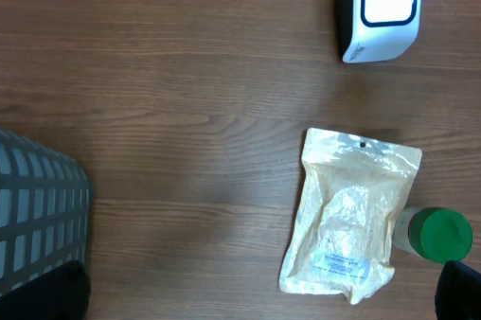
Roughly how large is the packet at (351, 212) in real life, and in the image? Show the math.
True size ≈ 21.7 cm
Edges: (336, 293), (365, 138)
Size in pixels = √((365 - 336)² + (293 - 138)²) = 158 px
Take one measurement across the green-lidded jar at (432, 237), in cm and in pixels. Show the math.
True size ≈ 6.2 cm
Edges: (425, 258), (442, 209)
Size in pixels = √((442 - 425)² + (258 - 209)²) = 52 px
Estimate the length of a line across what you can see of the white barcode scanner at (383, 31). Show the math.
True size ≈ 10.0 cm
Edges: (338, 31), (418, 31)
Size in pixels = 418 - 338 = 80 px
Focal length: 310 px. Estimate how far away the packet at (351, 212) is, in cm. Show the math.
Depth = focal length · true size / size in pixels = 310 · 21.7 / 158 = 42.6 cm
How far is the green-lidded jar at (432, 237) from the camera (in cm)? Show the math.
Depth = focal length · true size / size in pixels = 310 · 6.2 / 52 = 37.0 cm
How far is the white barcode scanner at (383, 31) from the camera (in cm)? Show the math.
Depth = focal length · true size / size in pixels = 310 · 10.0 / 80 = 38.8 cm
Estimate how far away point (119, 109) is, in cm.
42.4
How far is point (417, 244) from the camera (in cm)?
36.8
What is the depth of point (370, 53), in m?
0.422
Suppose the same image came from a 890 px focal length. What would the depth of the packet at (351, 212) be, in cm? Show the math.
Depth = focal length · true size / size in pixels = 890 · 21.7 / 158 = 122.2 cm
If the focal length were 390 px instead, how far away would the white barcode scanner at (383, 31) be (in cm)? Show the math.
Depth = focal length · true size / size in pixels = 390 · 10.0 / 80 = 48.8 cm
